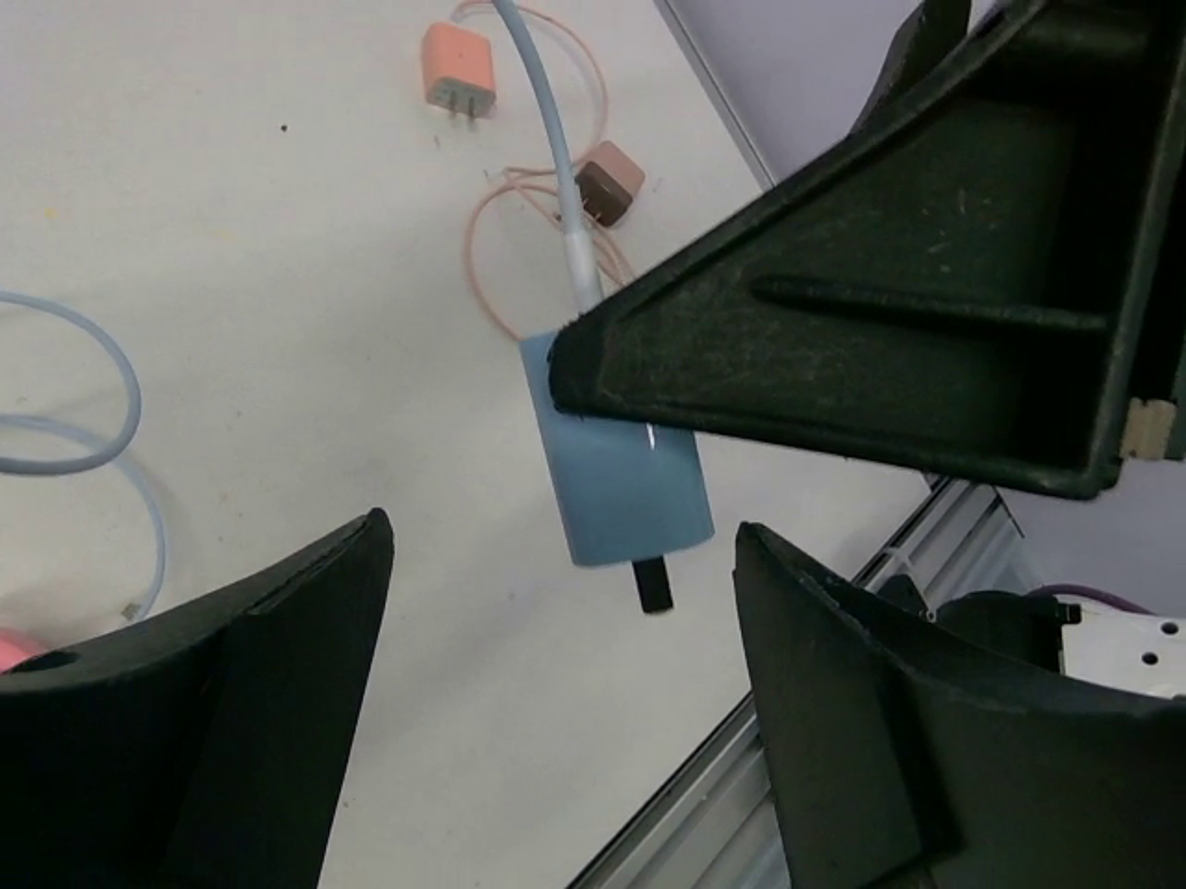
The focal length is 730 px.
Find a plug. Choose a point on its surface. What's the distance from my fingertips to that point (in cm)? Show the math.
Where the fingertips would meet: pixel (561, 535), depth ≈ 14.9 cm
Plug: pixel (454, 54), depth ≈ 44.9 cm
Forward = object depth - fingertip depth = 44.9 - 14.9 = 30.0 cm
Right of the fingertips ≈ -7.9 cm
Down from the fingertips ≈ -26.4 cm
Straight-line distance = sqrt(forward^2 + right^2 + down^2) = sqrt(30.0^2 + (-7.9)^2 + (-26.4)^2) = 40.7 cm
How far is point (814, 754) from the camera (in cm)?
9.6
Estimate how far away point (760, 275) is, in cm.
11.0
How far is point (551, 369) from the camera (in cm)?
11.5
